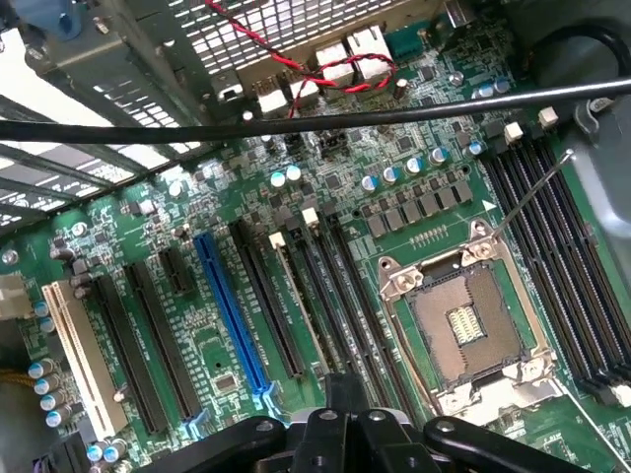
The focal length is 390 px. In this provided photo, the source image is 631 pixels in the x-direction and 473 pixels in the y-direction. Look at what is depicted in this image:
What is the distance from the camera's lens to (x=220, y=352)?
21.4cm

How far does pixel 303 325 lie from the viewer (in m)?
0.214

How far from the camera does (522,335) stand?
0.698 ft

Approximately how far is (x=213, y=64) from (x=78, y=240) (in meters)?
0.125

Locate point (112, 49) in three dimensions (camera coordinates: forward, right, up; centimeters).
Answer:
(11.1, -5.8, 5.5)

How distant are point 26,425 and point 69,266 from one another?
8.5cm

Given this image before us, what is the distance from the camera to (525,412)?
0.212 metres

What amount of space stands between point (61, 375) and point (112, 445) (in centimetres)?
4.8

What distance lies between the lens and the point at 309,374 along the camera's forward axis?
0.699 ft

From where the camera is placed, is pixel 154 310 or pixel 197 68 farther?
pixel 154 310

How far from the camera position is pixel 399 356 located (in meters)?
0.212

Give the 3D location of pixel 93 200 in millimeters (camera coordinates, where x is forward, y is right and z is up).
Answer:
(218, -125, 23)

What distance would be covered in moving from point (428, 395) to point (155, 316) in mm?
155

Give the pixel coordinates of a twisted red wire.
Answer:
(279,57)

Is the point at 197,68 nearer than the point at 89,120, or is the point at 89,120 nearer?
the point at 89,120

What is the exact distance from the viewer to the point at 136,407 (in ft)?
0.675

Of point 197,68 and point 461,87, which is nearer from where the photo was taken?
point 197,68

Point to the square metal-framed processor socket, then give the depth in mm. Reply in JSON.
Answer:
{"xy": [463, 329], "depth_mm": 213}

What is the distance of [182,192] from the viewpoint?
0.712 feet
